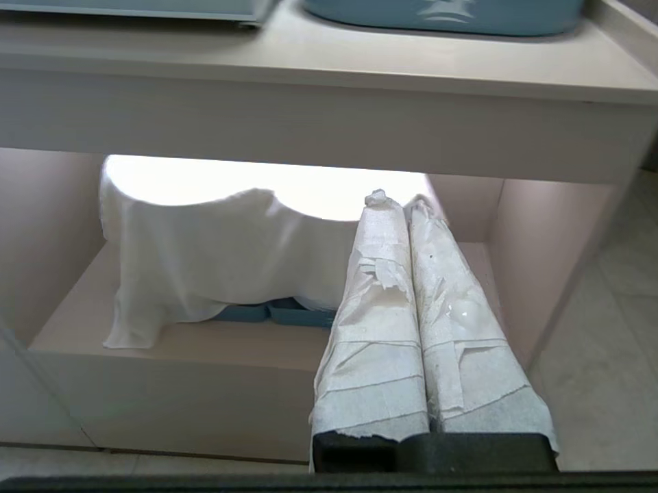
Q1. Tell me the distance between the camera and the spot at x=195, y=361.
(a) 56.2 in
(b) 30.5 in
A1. b

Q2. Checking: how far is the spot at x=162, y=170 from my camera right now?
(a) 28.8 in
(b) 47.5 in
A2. a

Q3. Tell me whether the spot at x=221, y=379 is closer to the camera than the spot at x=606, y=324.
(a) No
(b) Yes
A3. b

